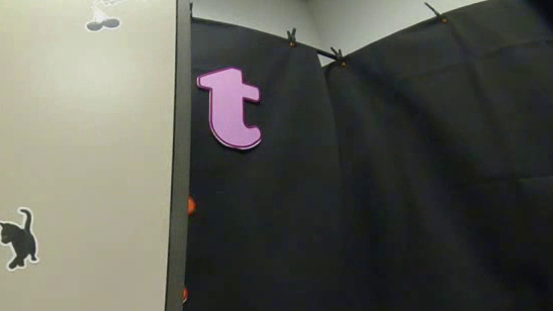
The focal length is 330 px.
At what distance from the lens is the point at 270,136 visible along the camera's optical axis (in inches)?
36.86

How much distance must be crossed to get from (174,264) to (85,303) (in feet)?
0.294

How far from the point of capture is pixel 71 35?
277 millimetres

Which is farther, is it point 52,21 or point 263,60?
point 263,60

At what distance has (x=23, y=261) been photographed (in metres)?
0.185

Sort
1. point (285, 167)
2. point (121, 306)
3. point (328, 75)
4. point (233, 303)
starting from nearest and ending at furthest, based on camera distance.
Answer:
1. point (121, 306)
2. point (233, 303)
3. point (285, 167)
4. point (328, 75)

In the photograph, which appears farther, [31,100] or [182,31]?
[182,31]

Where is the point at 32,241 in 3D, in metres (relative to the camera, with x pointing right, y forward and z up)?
(-0.194, 0.195, -0.072)

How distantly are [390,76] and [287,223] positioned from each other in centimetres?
66.3

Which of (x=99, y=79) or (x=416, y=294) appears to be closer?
(x=99, y=79)

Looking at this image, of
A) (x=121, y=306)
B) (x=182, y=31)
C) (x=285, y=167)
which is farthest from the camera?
(x=285, y=167)

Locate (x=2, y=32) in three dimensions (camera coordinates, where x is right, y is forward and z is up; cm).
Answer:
(-25.9, 23.7, 18.4)

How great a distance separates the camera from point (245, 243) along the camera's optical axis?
2.535 ft

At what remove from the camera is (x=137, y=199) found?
257 mm

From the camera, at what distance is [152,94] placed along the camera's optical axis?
29.9 centimetres

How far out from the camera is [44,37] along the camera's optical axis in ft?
0.854

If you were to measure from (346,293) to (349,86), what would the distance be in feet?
2.559

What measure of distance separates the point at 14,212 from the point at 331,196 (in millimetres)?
854

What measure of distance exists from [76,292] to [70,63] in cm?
25.4

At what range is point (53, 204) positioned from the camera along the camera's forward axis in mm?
215

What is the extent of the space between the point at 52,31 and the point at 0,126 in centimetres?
14.0

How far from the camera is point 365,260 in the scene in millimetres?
883

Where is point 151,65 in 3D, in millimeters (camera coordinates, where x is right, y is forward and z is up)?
(-118, 311, 113)
